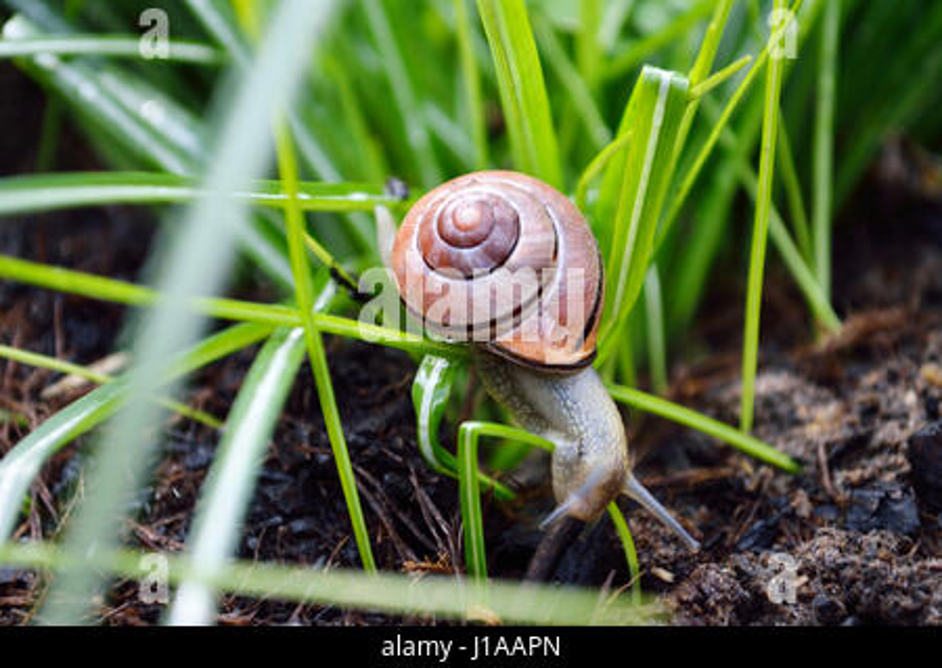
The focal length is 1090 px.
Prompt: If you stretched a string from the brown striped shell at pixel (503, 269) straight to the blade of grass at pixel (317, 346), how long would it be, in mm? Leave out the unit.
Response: 23

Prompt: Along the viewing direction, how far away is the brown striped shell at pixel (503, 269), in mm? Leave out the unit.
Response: 113

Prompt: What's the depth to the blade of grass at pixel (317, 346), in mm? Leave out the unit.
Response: 101

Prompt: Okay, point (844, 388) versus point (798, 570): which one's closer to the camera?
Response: point (798, 570)

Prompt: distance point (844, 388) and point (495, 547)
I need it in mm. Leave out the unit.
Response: 51

